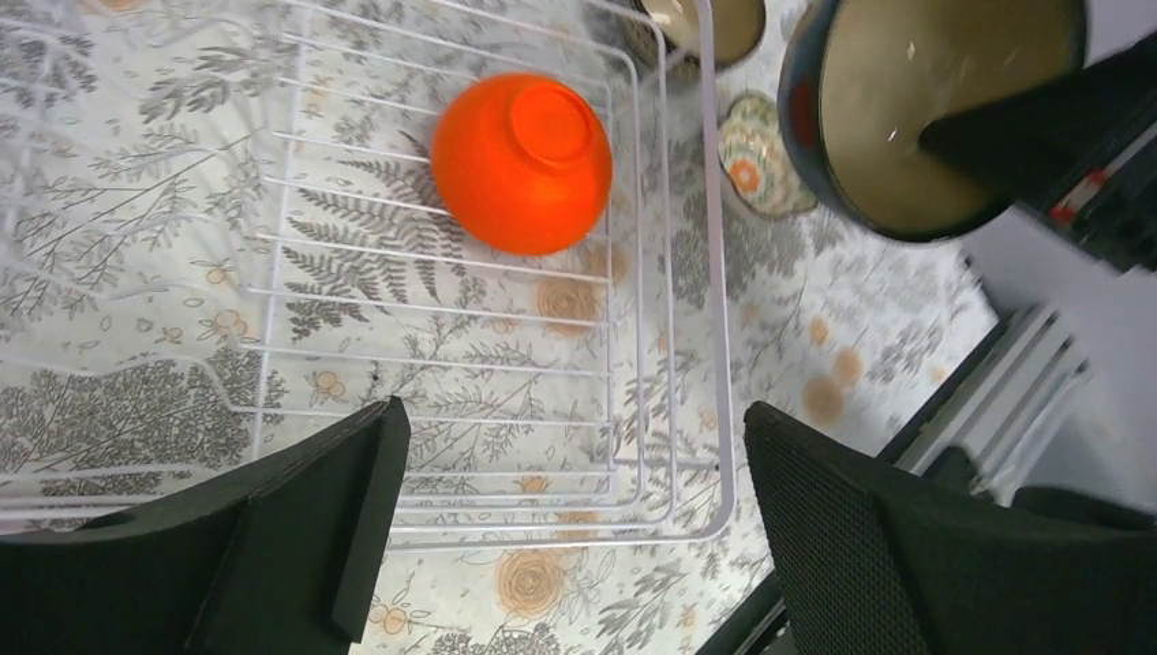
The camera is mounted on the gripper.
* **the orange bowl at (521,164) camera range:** 31.3 cm
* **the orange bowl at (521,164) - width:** 10.4 cm
